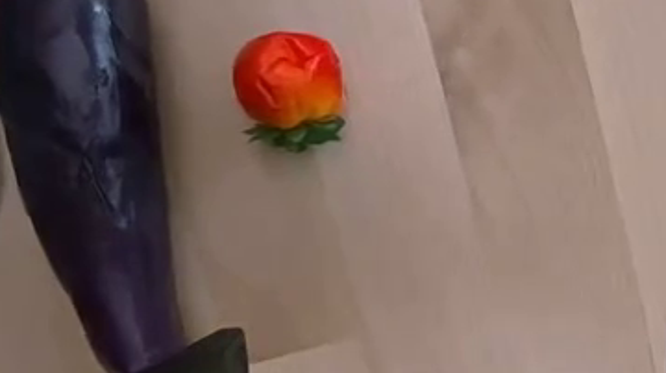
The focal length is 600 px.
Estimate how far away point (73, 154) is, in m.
0.17
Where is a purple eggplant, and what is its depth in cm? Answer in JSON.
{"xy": [87, 141], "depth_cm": 16.8}
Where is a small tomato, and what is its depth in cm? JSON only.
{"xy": [289, 85], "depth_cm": 17.1}
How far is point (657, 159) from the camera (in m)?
0.20
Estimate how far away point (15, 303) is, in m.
0.21
